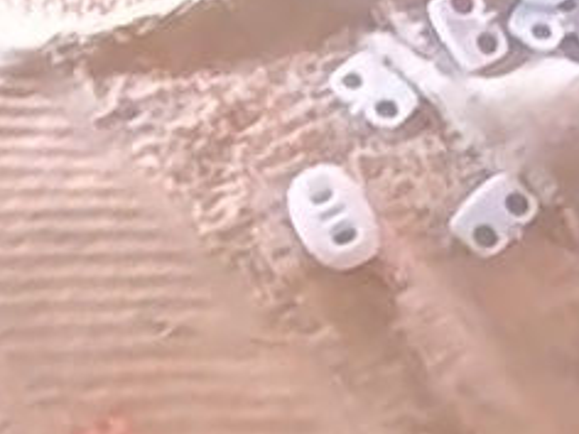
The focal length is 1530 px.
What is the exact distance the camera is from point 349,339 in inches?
12.04

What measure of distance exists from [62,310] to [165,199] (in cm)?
3.2

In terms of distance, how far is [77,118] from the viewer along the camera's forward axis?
32.1cm

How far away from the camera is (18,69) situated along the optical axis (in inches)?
12.72

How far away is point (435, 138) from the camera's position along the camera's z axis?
0.33 meters

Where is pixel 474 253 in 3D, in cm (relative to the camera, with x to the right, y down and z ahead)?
(3.8, 0.7, 31.7)

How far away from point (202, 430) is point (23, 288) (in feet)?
0.15

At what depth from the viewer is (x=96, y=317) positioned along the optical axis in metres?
0.30

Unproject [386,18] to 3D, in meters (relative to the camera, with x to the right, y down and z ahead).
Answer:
(0.021, -0.043, 0.335)

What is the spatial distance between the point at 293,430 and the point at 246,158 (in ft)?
0.19

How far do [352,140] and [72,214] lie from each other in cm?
6.1

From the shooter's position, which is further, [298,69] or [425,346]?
[298,69]

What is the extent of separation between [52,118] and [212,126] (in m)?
0.03

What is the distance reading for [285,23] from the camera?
0.33 m

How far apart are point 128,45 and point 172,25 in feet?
0.03

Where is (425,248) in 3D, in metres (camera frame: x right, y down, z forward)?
(0.028, 0.006, 0.316)

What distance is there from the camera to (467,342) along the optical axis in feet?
0.99

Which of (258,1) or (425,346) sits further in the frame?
(258,1)

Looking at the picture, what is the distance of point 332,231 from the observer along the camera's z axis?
308mm

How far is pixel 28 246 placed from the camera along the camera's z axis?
0.31 m
